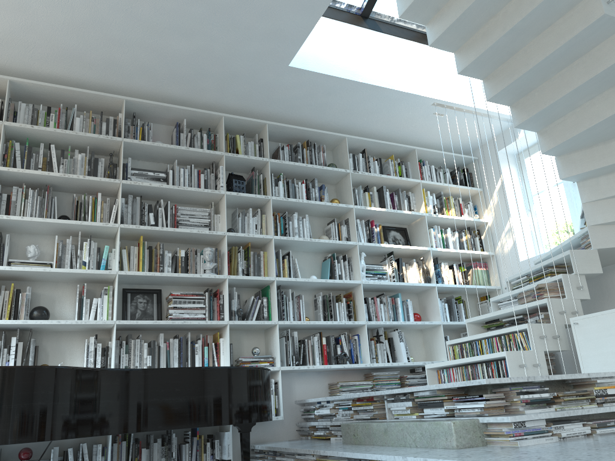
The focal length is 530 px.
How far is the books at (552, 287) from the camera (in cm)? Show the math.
Endpoints: (538, 287), (563, 287)
Actual size: about 18.2 cm
Apparent size = 563 - 538 = 25 px
Depth = focal length * actual size / apparent size = 530 * 18.2 / 25 = 385.8 cm
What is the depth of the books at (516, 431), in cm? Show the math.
Endpoints: (484, 432), (549, 429)
Actual size: about 31.3 cm
Apparent size = sqrt((549 - 484)^2 + (432 - 429)^2) = 65 px
Depth = focal length * actual size / apparent size = 530 * 31.3 / 65 = 255.2 cm
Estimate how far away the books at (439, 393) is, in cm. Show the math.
Endpoints: (414, 393), (465, 393)
Actual size: about 29.1 cm
Apparent size = 465 - 414 = 51 px
Depth = focal length * actual size / apparent size = 530 * 29.1 / 51 = 302.4 cm
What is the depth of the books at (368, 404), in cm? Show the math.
Endpoints: (351, 405), (384, 403)
Actual size: about 22.9 cm
Apparent size = sqrt((384 - 351)^2 + (405 - 403)^2) = 33 px
Depth = focal length * actual size / apparent size = 530 * 22.9 / 33 = 367.8 cm
